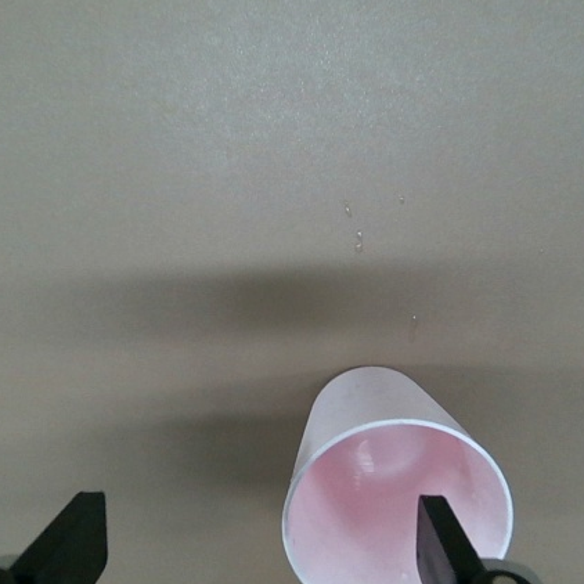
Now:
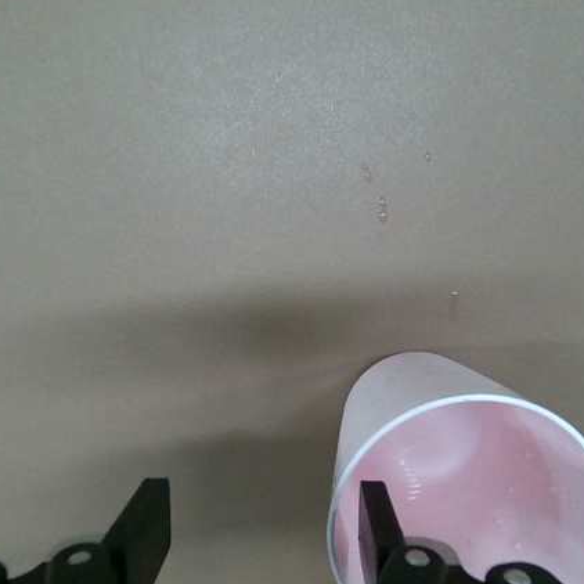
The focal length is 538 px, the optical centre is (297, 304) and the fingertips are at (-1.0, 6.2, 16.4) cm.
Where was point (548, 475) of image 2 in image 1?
[471, 481]
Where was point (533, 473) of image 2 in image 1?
[460, 483]
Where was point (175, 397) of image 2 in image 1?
[160, 371]
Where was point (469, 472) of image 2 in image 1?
[410, 476]
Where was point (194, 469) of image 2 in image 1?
[172, 438]
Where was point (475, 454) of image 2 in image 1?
[416, 463]
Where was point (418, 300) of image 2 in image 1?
[384, 321]
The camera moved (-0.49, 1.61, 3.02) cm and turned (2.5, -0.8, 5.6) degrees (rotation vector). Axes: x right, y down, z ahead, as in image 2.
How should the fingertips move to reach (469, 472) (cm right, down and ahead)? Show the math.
In image 1: (410, 476)
Lens distortion: small
Corrected for the turn = (410, 476) rotated by (-2.5, 0.8, -5.6) degrees = (437, 490)
Disparity in x = 437 - 469 = -32 px
Pixels from centre = 437 - 297 = 140 px
Depth = (focal length × move right - pixels from centre × move ahead) / disparity = (538 × (-0.49) - 140 × 3.02) / (-32) = (-263.62 - 422.8) / (-32) = -686.42 / (-32) = 21.5 cm
Right of the camera = (x - centre x) × depth / focal length = (469 - 297) × 21.5 / 538 = 6.9 cm
Down from the camera = (y - centre y) × depth / focal length = (472 - 304) × 21.5 / 538 = 6.7 cm
From the fingertips = (right, down, depth) - fingertips = (6.9, 6.7, 21.5) - (-1.0, 6.2, 16.4) = (7.9, 0.5, 5.1) cm
Between the fingers? no
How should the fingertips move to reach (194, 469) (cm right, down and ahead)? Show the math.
In image 1: (172, 438)
Lens distortion: small
Corrected for the turn = (172, 438) rotated by (-2.5, 0.8, -5.6) degrees = (193, 474)
Disparity in y = 474 - 469 = 5 px, too small to triangulate
Depth by eye ≈ 22.5 cm
Right of the camera = (x - centre x) × depth / focal length = (194 - 297) × 22.5 / 538 = -4.3 cm
Down from the camera = (y - centre y) × depth / focal length = (469 - 304) × 22.5 / 538 = 6.9 cm
From the fingertips = (right, down, depth) - fingertips = (-4.3, 6.9, 22.5) - (-1.0, 6.2, 16.4) = (-3.3, 0.7, 6.1) cm
Between the fingers? no
